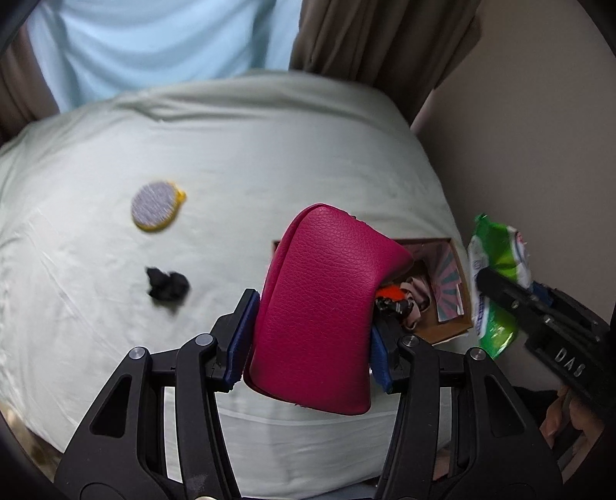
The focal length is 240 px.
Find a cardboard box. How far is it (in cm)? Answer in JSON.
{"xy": [451, 327], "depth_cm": 32.1}
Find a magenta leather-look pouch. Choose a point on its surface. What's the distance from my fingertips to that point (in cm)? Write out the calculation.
Where the fingertips would meet: pixel (307, 303), depth ≈ 13.1 cm
Magenta leather-look pouch: pixel (323, 307), depth ≈ 9.2 cm
Ahead = object depth - fingertip depth = 9.2 - 13.1 = -3.9 cm
Right of the fingertips ≈ 0.6 cm
Down from the fingertips ≈ -0.9 cm
Total distance = sqrt(ahead^2 + right^2 + down^2) = sqrt((-3.9)^2 + 0.6^2 + (-0.9)^2) = 4.0 cm
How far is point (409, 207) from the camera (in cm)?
49.4
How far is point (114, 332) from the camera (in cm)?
27.9
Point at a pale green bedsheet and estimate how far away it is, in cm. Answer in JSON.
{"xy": [270, 154], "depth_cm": 48.6}
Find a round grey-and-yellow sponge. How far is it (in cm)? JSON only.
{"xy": [155, 205], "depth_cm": 37.2}
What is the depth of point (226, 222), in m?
0.406
